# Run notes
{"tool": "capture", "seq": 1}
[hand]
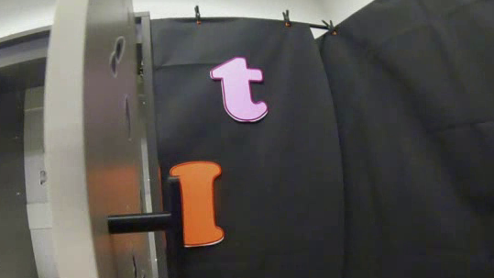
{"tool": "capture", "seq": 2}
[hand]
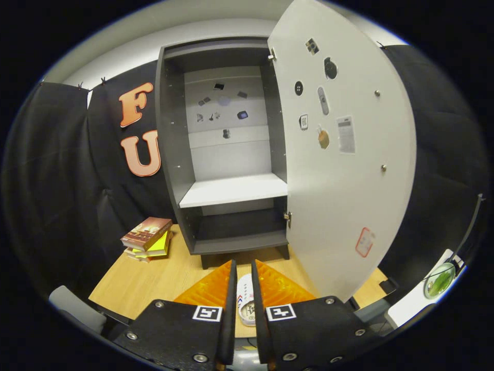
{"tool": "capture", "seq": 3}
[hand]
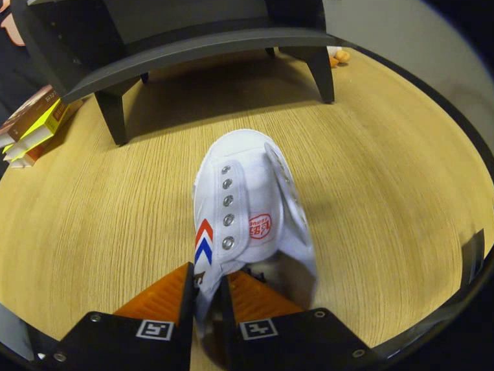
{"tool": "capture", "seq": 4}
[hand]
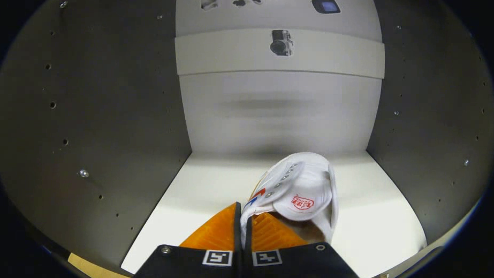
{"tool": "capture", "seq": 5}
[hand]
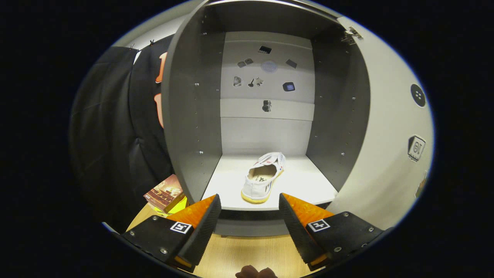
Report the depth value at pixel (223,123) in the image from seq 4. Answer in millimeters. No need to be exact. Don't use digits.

Three hundred thirteen millimetres.

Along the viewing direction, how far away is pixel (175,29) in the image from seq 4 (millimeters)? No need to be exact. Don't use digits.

Two hundred thirty-three millimetres.

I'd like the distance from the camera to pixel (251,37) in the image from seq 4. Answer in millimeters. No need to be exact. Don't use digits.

Two hundred thirty-two millimetres.

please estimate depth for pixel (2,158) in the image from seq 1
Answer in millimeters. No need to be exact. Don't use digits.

Five hundred twenty-three millimetres.

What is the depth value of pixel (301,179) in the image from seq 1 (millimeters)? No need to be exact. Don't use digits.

Nine hundred thirty-two millimetres.

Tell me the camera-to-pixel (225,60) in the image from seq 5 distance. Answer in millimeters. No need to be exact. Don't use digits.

Three hundred ninety-two millimetres.

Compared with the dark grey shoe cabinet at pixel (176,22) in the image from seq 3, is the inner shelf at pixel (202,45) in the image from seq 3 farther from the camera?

No.

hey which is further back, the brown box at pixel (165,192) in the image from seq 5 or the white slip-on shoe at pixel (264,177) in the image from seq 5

The brown box.

